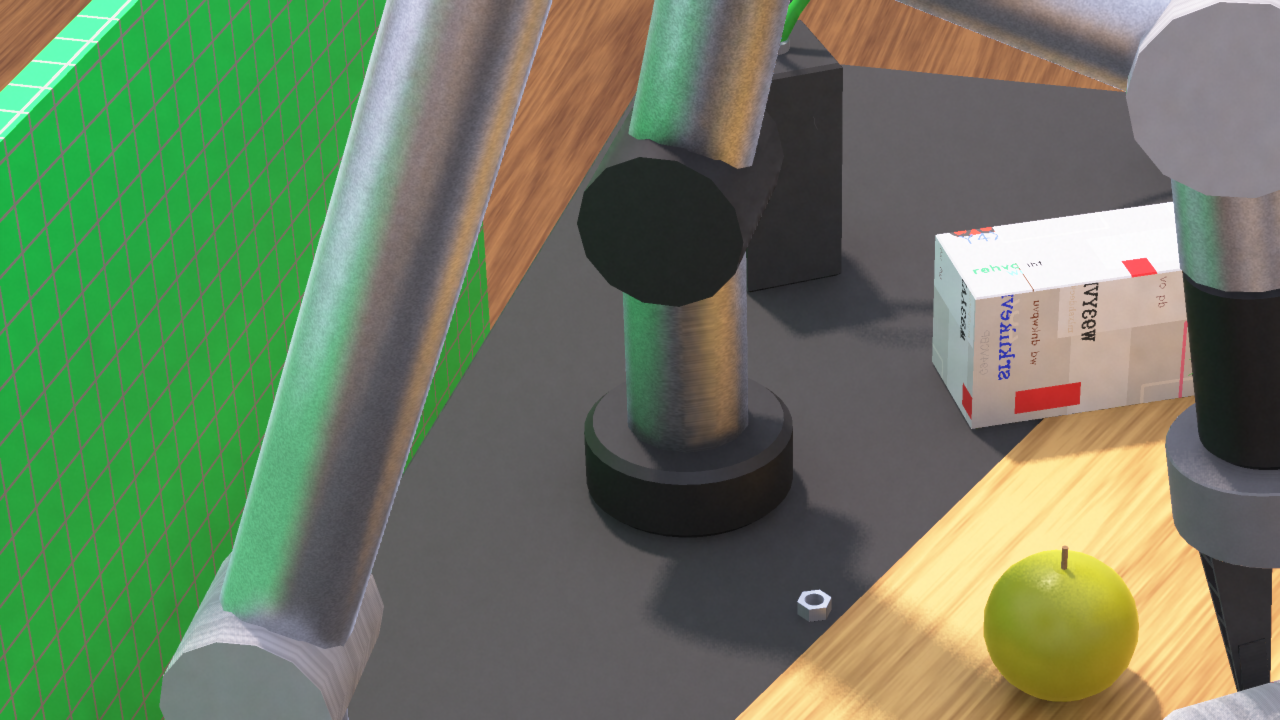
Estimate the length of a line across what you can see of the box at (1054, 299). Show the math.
Real span ≈ 9.1 cm
Opposite edges: (1044, 220), (1070, 413)
Apparent span = √((1070 - 1044)² + (413 - 220)²) = 195 px
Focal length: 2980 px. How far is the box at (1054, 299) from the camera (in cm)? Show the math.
Depth = focal length · real span / apparent span = 2980 · 9.1 / 195 = 139.1 cm
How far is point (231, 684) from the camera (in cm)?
105.4
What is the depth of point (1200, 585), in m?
1.276
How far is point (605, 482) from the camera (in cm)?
132.0
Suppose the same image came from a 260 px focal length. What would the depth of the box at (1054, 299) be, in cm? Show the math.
Depth = focal length · real span / apparent span = 260 · 9.1 / 195 = 12.1 cm
